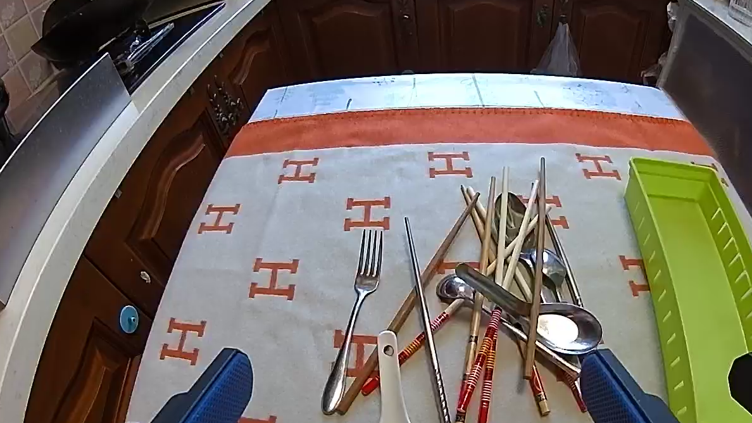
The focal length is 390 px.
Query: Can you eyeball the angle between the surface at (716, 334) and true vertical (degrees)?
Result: 90
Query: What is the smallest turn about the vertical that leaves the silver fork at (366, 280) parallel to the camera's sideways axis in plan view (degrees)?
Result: 79
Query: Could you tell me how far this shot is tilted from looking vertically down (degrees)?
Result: 43
